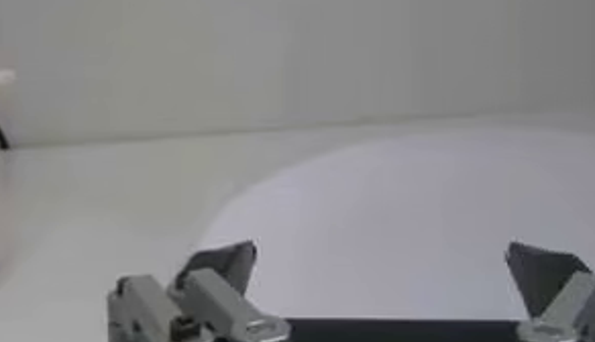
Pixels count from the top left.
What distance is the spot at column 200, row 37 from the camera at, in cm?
64.4cm.
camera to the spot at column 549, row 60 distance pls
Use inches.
24.7in.
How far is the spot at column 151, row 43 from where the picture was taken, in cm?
64.9cm.
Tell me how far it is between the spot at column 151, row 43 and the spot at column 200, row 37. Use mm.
48mm.
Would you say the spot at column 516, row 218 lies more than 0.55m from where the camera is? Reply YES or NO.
NO.
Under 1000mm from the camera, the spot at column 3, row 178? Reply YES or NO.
YES.
